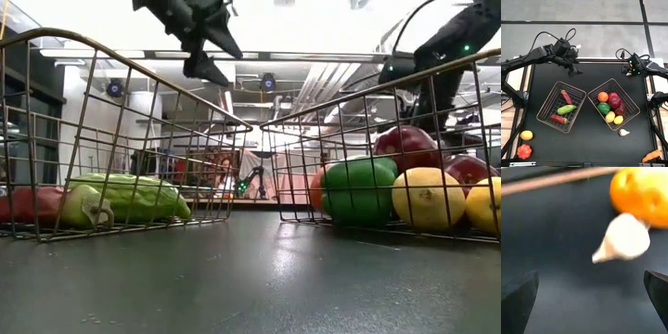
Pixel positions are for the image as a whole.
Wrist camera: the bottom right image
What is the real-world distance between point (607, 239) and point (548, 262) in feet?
0.275

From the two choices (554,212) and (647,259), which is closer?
(647,259)

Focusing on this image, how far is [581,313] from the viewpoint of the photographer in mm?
187

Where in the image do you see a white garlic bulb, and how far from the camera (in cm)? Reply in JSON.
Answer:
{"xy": [623, 239], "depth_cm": 15.2}

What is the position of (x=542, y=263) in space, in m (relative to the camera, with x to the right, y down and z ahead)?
(-0.056, 0.017, 0.200)

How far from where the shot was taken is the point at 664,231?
0.181 m

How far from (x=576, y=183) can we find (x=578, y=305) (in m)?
0.161

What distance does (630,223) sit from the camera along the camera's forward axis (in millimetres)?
151

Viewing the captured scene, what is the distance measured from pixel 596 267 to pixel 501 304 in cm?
13.6

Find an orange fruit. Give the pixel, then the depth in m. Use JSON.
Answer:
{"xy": [663, 192], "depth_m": 0.133}

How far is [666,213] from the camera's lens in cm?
13.7

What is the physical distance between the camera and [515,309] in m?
0.073

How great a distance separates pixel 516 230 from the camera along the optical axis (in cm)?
20.9

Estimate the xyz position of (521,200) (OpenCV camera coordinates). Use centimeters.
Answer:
(-9.0, -7.1, 21.1)

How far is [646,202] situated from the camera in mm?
140

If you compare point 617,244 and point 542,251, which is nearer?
point 617,244

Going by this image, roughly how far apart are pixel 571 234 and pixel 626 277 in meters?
0.088

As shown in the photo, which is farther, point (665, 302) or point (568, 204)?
point (568, 204)

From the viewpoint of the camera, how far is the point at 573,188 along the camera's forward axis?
201mm
